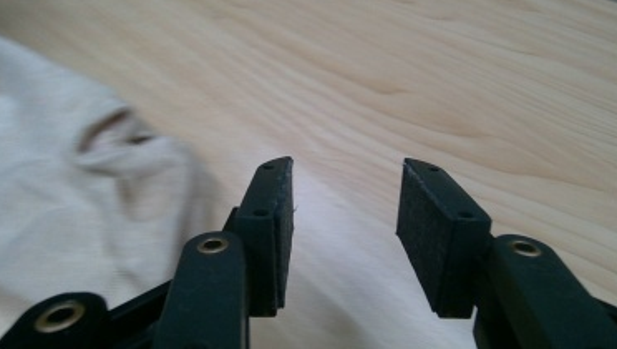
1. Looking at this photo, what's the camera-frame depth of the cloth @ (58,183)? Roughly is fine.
~15 centimeters.
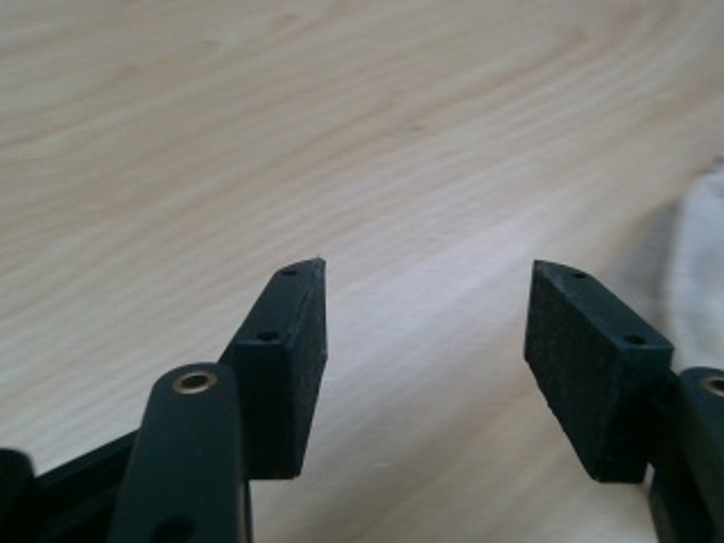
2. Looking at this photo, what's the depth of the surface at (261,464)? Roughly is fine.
~8 centimeters.
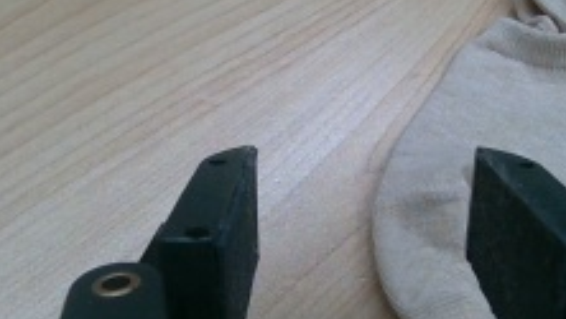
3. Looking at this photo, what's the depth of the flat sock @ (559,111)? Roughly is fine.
~18 centimeters.
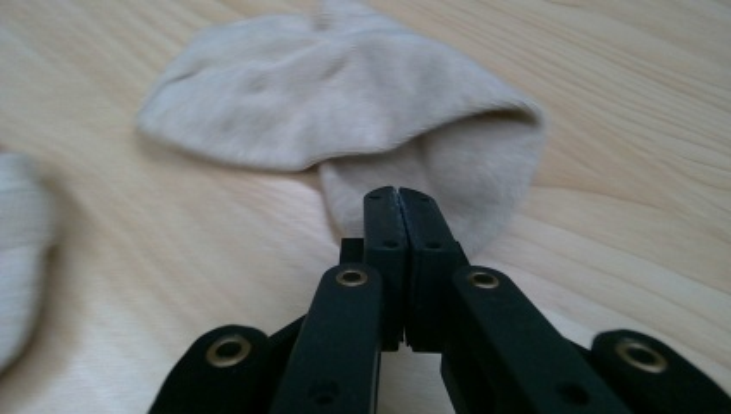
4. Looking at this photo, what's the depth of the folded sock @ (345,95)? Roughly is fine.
~11 centimeters.
